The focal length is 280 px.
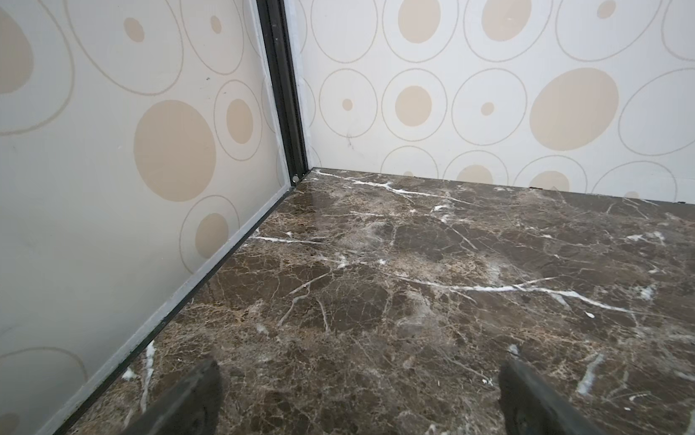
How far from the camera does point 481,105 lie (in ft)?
1.36

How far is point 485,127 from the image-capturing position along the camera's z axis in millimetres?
428

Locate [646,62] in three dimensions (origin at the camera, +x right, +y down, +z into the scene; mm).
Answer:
(376, -181, 332)

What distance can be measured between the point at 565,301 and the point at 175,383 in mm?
332

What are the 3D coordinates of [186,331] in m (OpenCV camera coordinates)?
(-0.140, 0.093, 0.254)

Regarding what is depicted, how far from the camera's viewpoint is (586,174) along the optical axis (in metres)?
0.41

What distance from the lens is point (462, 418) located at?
0.18m

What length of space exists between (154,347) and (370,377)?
181 millimetres

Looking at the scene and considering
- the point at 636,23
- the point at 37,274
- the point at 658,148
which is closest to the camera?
the point at 37,274

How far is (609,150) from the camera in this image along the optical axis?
38.9 centimetres

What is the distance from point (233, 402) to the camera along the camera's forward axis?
0.20 meters

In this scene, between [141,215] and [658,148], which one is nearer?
[141,215]

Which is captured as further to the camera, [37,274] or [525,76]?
[525,76]

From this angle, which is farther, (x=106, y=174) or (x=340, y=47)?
(x=340, y=47)

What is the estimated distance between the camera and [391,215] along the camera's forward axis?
375 mm

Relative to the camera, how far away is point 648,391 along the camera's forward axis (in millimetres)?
183

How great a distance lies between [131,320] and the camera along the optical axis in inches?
11.91

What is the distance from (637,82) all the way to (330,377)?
49.4 cm

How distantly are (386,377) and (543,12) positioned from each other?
43.6 cm

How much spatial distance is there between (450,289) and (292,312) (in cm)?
15.0

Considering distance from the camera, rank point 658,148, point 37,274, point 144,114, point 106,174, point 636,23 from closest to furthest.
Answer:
point 37,274 < point 106,174 < point 144,114 < point 636,23 < point 658,148

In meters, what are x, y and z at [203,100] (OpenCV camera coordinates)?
(-0.175, -0.134, 0.353)

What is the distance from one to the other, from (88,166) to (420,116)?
0.41 metres
